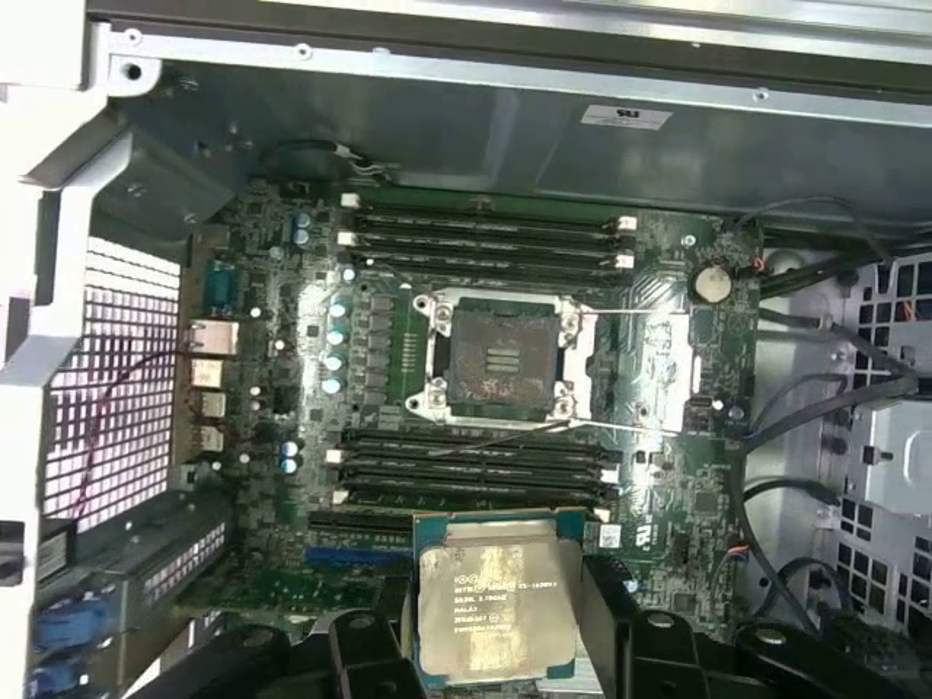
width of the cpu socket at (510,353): 8.9 cm
